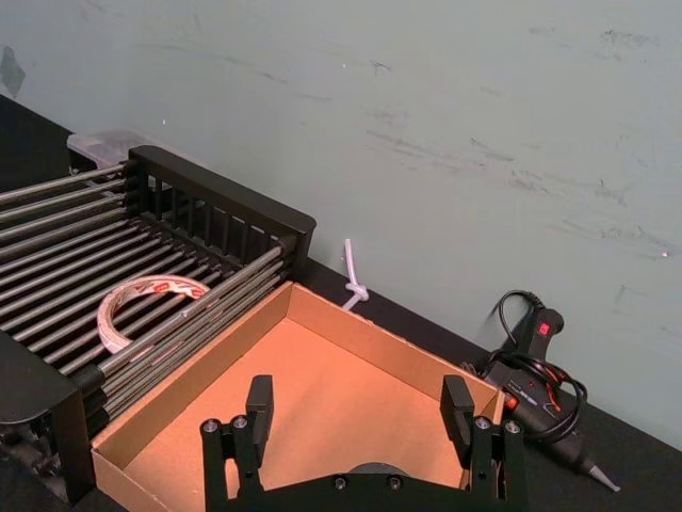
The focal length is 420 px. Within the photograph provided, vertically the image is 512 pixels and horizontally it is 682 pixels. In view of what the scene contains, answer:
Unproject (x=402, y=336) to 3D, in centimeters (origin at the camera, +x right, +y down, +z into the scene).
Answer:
(5.8, 7.3, 41.4)

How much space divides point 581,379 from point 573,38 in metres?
0.299

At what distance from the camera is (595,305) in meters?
0.369

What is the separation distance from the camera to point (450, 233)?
405 millimetres

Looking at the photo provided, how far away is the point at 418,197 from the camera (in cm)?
40.6

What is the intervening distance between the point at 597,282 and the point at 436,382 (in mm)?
166

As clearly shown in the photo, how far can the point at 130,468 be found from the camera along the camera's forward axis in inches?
9.89

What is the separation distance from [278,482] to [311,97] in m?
0.339

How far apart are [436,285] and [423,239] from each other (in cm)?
5.1

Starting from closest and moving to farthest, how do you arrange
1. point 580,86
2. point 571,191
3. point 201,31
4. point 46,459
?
point 46,459 → point 580,86 → point 571,191 → point 201,31

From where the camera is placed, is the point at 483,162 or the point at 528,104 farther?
the point at 483,162

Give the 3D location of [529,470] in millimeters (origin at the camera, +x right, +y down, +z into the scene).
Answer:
(141, 159, 316)

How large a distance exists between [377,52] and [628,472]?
1.343 ft

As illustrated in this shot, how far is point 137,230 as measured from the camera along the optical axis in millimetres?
439

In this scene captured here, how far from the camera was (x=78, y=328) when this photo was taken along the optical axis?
320mm

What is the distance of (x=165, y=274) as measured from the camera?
1.193 ft

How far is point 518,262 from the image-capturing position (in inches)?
15.19

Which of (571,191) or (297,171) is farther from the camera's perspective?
(297,171)

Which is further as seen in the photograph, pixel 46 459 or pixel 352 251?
pixel 352 251

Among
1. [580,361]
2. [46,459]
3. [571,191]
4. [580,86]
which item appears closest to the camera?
[46,459]

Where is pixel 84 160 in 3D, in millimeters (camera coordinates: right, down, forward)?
(-300, -118, 482)

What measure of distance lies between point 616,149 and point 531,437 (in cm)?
23.2

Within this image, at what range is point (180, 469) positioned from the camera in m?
0.257
